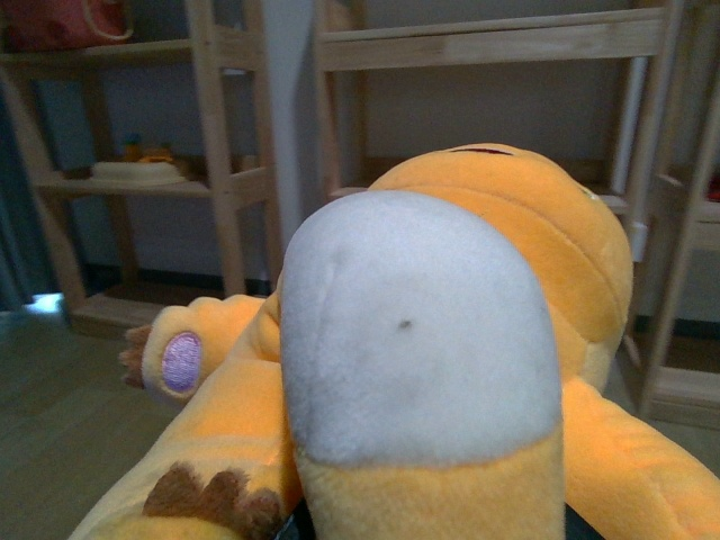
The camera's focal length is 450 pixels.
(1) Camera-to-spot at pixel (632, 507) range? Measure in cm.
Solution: 10.0 cm
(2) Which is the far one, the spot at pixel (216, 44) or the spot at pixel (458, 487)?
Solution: the spot at pixel (216, 44)
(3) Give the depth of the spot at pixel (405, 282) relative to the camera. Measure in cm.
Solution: 6.9 cm
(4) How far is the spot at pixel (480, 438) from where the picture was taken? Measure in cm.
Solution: 6.3 cm
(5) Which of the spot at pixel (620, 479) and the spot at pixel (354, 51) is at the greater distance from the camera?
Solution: the spot at pixel (354, 51)
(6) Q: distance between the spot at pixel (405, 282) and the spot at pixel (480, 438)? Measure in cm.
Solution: 2.5 cm
